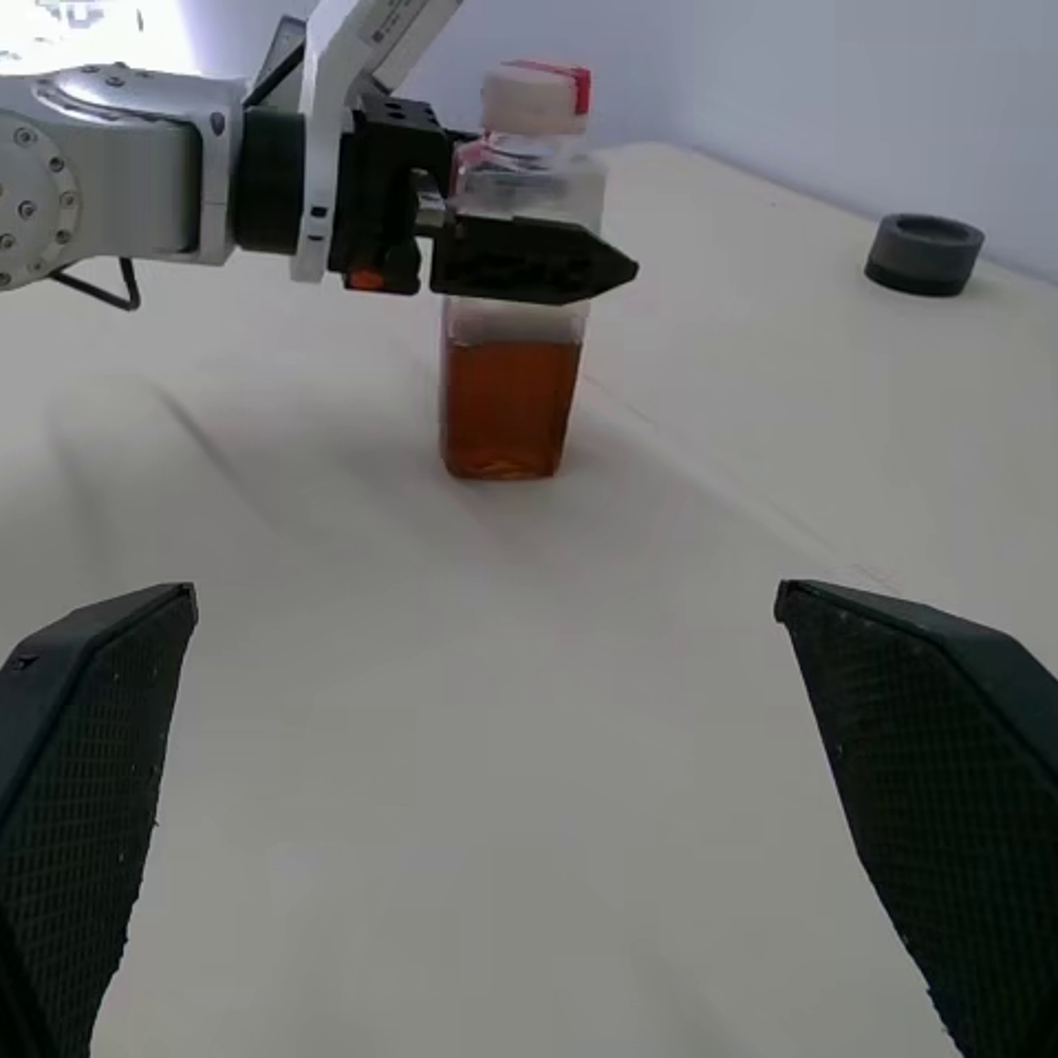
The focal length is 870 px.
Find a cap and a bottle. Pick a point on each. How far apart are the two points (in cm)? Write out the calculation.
Cap: at (527, 98), depth ≈ 29.1 cm
Bottle: at (508, 353), depth ≈ 33.8 cm
Difference across the image ≈ 7.7 cm
Depth difference = 33.8 - 29.1 = 4.7 cm
Straight-line distance = √(difference across the image² + depth difference²) = √(7.7² + 4.7²) = 9.0 cm
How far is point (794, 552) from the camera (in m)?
0.33
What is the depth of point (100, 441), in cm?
38.8
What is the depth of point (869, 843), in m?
0.08
